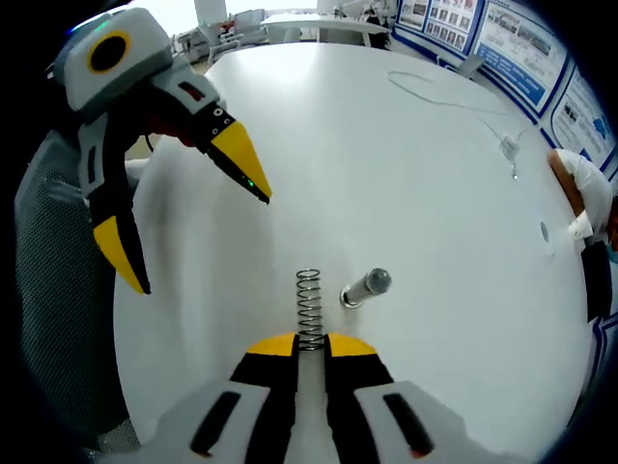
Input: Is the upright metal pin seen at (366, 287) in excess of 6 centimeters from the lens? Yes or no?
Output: Yes
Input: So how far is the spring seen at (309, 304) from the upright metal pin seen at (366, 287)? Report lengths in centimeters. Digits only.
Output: 5.8
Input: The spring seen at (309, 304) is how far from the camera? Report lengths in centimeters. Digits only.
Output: 13.1
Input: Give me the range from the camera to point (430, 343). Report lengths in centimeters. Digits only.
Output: 12.0
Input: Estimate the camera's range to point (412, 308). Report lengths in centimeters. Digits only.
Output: 13.1
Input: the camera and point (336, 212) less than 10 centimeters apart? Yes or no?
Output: No
